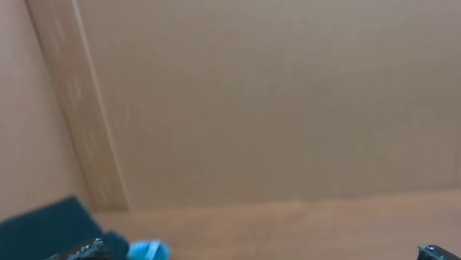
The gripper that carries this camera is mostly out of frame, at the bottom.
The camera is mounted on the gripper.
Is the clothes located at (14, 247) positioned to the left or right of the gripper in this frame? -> For the clothes located at (14, 247), it's left.
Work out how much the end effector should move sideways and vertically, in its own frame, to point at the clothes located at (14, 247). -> Go 10.1 in left and 6.7 in down.
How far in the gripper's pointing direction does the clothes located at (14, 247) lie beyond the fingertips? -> Roughly 7.1 in.
